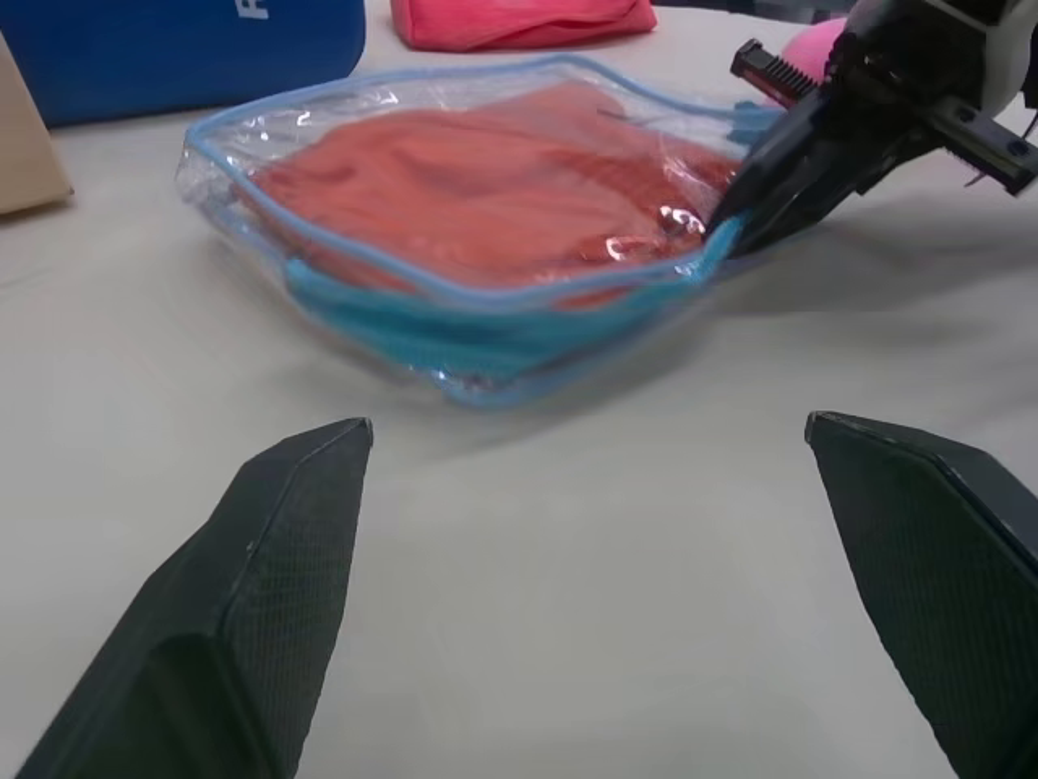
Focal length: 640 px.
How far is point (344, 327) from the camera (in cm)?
18.9
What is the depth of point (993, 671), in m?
0.063
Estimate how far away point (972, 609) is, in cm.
6.6
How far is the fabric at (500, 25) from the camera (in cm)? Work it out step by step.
Real size ≈ 23.9 cm
Edges: (396, 25), (654, 25)
Size in the image = 654 - 396 = 258 px
Depth = focal length * real size / size in the image = 640 * 23.9 / 258 = 59.3 cm
